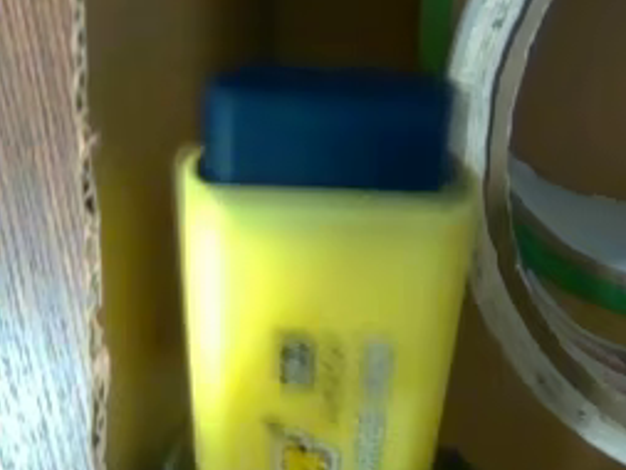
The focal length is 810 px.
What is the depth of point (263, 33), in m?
0.157
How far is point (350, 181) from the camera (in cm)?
6.7
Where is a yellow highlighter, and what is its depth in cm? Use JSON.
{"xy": [322, 186], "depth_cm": 6.7}
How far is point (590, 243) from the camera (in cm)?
15.2
